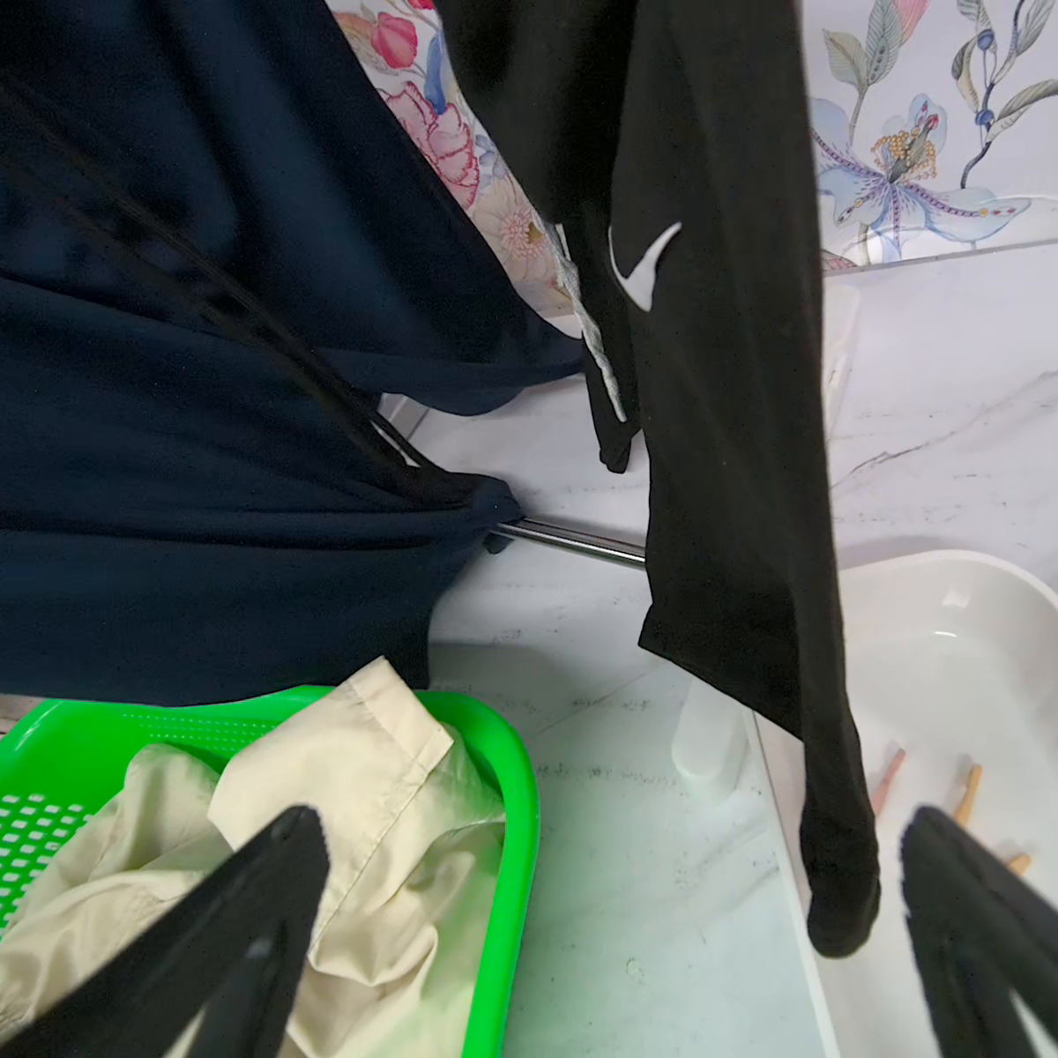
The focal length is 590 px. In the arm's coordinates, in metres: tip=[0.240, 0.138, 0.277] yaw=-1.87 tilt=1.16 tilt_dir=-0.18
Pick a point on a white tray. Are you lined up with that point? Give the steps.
White tray: pixel (977, 674)
Spot straight below the gripper: (752, 968)
Error right in the image ~ 0.145 m
Error up in the image ~ 0.125 m
Image right, in the arm's axes = (cos(yaw), sin(yaw)) = (cos(-1.87), sin(-1.87)) = (-0.295, -0.956)
Image up, in the arm's axes = (-sin(yaw), cos(yaw)) = (0.956, -0.295)
Move = error right * image right + error up * image up = 0.145 * (-0.295, -0.956) + 0.125 * (0.956, -0.295) = (0.077, -0.175) m
Goal = tip + move = (0.240, 0.138) + (0.077, -0.175) = (0.317, -0.037) m
Distance to move = sqrt(0.077**2 + (-0.175)**2) = 0.191 m
Lined up (within 0.02 m)? 0.191 >= 0.02, so no
